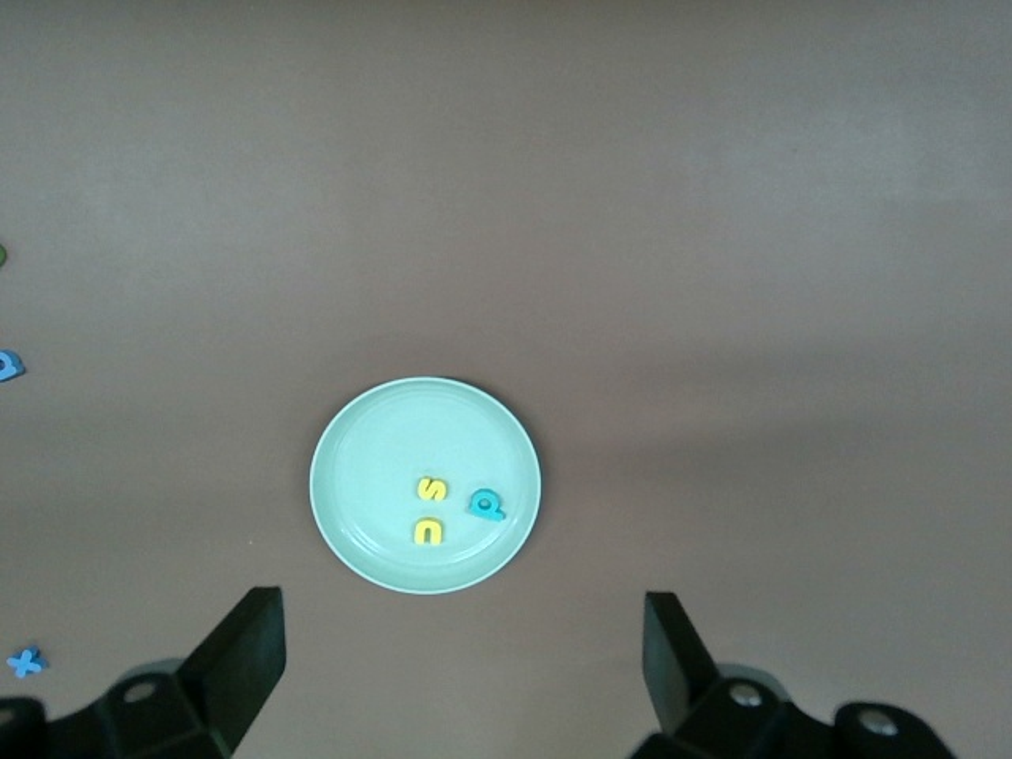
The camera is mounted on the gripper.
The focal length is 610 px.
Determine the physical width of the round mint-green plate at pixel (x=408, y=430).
About 7.8in
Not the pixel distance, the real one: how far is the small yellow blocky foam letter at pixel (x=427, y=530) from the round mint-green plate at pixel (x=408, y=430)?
About 3.7in
